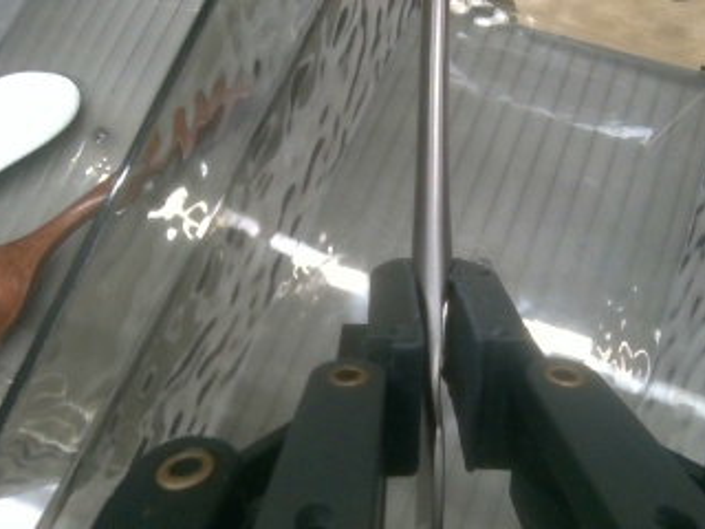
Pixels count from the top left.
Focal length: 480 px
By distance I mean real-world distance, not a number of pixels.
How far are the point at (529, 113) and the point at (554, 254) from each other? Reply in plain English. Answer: The distance of the point at (529, 113) from the point at (554, 254) is about 6.7cm.
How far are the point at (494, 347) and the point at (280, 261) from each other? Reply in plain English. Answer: The distance of the point at (494, 347) from the point at (280, 261) is about 12.6cm.
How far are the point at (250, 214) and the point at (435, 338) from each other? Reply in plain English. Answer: The distance of the point at (250, 214) from the point at (435, 338) is about 8.3cm.
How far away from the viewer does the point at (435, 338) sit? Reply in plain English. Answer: In this image, the depth of the point at (435, 338) is roughly 8.9cm.
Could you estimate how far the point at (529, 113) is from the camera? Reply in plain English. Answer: Looking through the camera, the point at (529, 113) is about 21.2cm away.
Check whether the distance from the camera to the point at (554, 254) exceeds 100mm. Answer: Yes.
